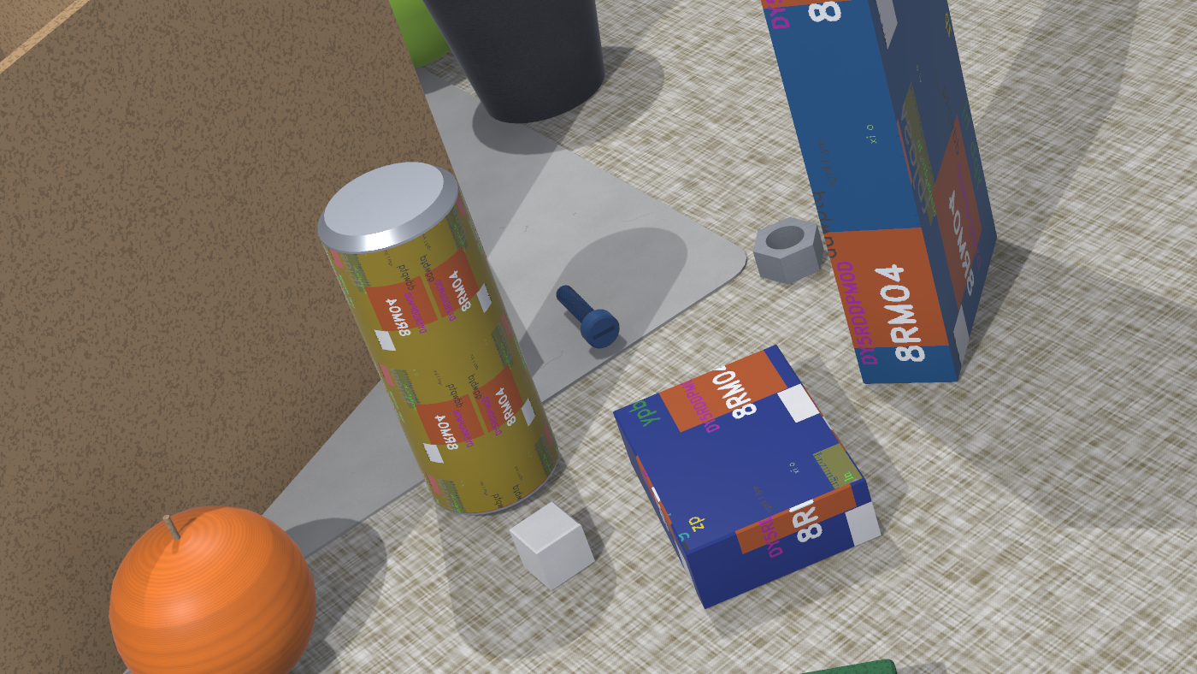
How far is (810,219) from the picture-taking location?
924 millimetres

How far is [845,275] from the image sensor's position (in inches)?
31.22

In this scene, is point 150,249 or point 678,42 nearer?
point 150,249

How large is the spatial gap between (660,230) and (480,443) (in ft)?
0.613

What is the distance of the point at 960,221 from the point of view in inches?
32.31

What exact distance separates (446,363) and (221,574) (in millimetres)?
110

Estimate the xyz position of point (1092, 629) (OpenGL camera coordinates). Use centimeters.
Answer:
(15.9, -9.5, -69.3)

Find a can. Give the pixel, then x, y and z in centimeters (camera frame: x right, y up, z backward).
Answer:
(439, 336), at (-5.7, 0.0, -77.0)

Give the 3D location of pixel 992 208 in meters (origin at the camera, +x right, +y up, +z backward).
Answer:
(0.164, 0.054, -0.893)

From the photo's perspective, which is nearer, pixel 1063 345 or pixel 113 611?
pixel 113 611

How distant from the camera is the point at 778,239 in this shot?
0.904 m

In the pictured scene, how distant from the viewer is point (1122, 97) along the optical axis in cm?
93.2

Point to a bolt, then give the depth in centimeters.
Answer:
(591, 320), 88.2 centimeters

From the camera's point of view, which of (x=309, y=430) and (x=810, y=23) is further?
(x=309, y=430)

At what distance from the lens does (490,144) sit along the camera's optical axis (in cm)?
105.1

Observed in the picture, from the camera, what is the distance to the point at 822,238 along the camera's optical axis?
911 mm

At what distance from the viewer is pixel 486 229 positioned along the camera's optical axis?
990 millimetres

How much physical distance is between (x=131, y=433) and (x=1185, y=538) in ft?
1.248

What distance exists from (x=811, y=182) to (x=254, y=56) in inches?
8.86
